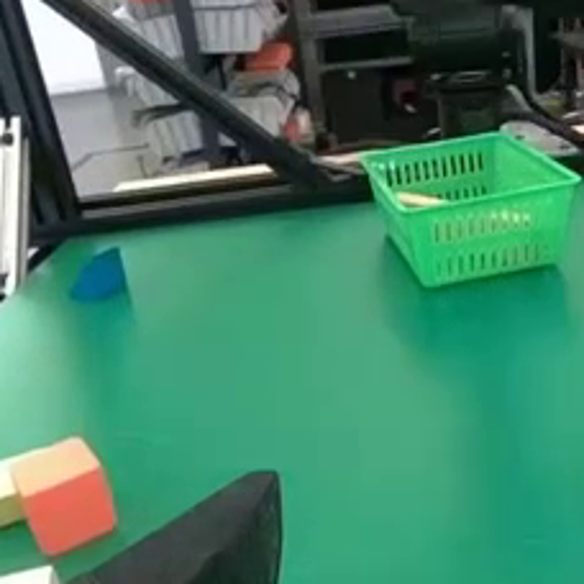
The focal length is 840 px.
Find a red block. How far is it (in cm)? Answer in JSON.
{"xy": [60, 482], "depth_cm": 31.0}
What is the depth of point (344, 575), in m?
0.30
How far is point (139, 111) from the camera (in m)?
2.42
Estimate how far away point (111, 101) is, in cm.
391.4
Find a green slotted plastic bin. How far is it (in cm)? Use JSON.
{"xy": [493, 231], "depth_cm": 49.2}
